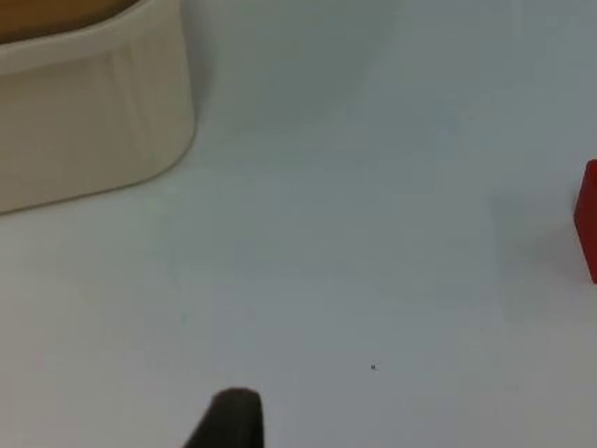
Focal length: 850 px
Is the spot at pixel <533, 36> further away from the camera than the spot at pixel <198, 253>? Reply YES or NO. YES
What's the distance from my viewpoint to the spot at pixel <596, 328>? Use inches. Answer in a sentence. In this image, the depth of the spot at pixel <596, 328> is roughly 18.3 in.
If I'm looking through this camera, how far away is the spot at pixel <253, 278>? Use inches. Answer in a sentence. From where the picture was taken, the spot at pixel <253, 278> is about 19.9 in away.
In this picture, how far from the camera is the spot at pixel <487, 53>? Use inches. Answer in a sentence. By my estimate, the spot at pixel <487, 53> is 24.8 in from the camera.
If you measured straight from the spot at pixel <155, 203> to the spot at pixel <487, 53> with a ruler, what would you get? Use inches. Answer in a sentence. The distance separating the spot at pixel <155, 203> and the spot at pixel <487, 53> is roughly 10.6 in.
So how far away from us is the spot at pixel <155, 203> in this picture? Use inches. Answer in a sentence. The distance from the camera to the spot at pixel <155, 203> is 21.8 in.
